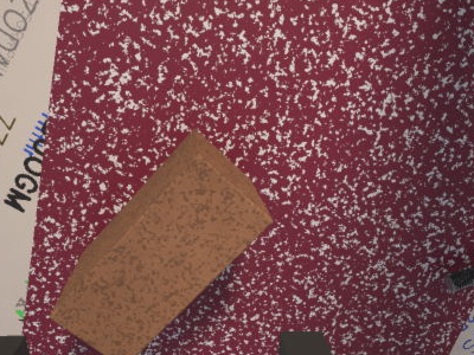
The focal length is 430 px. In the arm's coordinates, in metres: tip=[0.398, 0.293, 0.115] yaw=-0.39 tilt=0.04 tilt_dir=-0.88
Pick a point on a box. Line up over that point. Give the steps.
Box: at (161, 251)
Where the gripper would land: (163, 255)
Error right in the image ≈ -0.001 m
Error up in the image ≈ 0.002 m
Image right, in the arm's axes = (cos(yaw), sin(yaw)) = (cos(-0.39), sin(-0.39)) = (0.925, -0.380)
Image up, in the arm's axes = (-sin(yaw), cos(yaw)) = (0.380, 0.925)
Move = error right × image right + error up × image up = -0.001 × (0.925, -0.380) + 0.002 × (0.380, 0.925) = (0.000, 0.002) m
New position = tip + move = (0.398, 0.293) + (0.000, 0.002) = (0.398, 0.295) m
Distance to move = √(0.000² + 0.002²) = 0.002 m
Lined up before moving (within 0.02 m)? 0.002 < 0.02, so yes
